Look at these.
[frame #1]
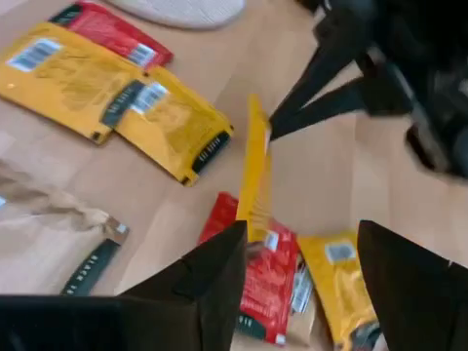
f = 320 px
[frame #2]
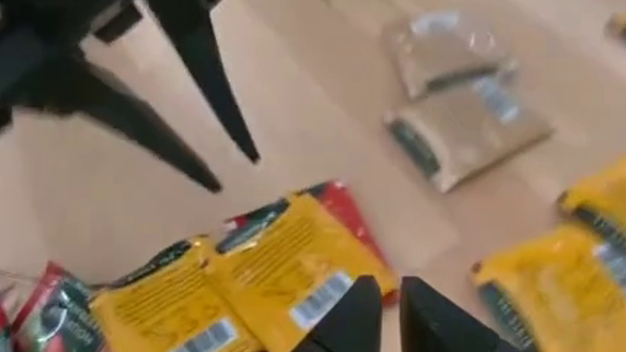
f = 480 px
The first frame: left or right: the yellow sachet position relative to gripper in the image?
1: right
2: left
2
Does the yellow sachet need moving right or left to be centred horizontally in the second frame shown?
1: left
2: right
2
